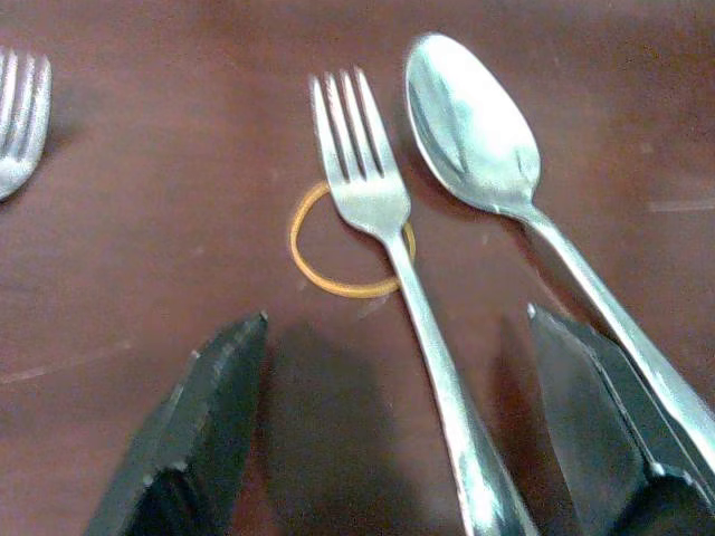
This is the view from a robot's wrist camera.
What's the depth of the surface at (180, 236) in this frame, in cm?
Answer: Depth: 12.0 cm.
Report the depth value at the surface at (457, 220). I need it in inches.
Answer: Approximately 5.1 in.
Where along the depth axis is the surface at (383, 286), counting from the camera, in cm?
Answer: Estimated at 11.7 cm.
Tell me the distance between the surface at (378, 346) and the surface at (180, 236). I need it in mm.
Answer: Around 59 mm, point to point.
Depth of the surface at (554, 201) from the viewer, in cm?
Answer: Maybe 13.7 cm.
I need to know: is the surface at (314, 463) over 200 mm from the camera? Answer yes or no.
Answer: No.
